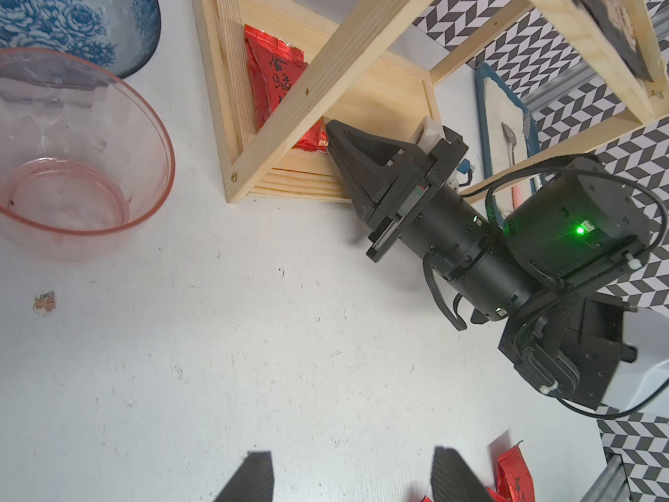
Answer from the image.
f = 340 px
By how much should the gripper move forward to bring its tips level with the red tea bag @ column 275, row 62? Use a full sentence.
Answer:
The approach depth from the fingertips to the red tea bag @ column 275, row 62 is about 257 mm.
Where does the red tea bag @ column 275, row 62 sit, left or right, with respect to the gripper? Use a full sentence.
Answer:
Measured against the claw, the red tea bag @ column 275, row 62 lies left.
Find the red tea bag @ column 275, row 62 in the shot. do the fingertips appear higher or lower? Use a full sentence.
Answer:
The fingertips are lower in the shot.
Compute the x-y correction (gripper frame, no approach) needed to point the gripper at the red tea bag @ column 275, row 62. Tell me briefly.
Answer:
You'd move 49 mm left and 102 mm up.
